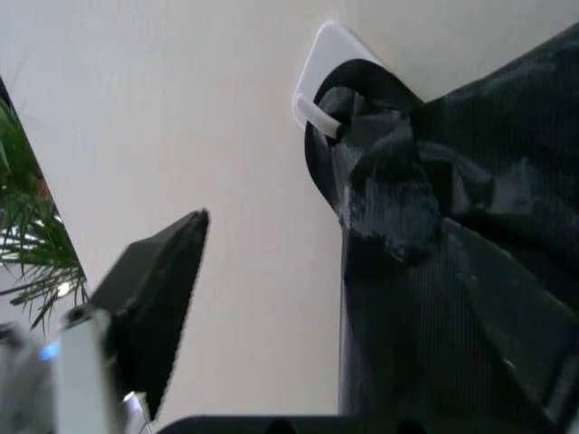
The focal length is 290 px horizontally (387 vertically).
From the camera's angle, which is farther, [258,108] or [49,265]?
[49,265]

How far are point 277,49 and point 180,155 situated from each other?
0.151 meters

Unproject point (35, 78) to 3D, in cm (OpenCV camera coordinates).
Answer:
(-50.7, -21.3, 58.0)

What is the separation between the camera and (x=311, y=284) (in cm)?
22.5

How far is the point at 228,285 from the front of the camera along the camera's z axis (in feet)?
0.967

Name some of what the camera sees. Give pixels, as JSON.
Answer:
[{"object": "hook", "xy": [320, 117]}]

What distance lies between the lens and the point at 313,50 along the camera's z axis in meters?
0.181

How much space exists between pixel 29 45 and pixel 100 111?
324 millimetres

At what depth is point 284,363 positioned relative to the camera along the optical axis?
0.865ft

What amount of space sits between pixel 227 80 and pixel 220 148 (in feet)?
0.149

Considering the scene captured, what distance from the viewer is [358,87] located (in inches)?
6.15

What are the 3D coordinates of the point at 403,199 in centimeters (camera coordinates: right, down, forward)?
(4.7, -0.6, 12.0)

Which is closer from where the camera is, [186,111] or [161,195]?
[186,111]

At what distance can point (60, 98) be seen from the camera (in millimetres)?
509

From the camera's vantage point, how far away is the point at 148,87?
32.0cm

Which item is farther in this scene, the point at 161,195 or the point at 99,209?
the point at 99,209

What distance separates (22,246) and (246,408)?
1.254 meters

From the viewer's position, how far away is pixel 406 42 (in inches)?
6.06
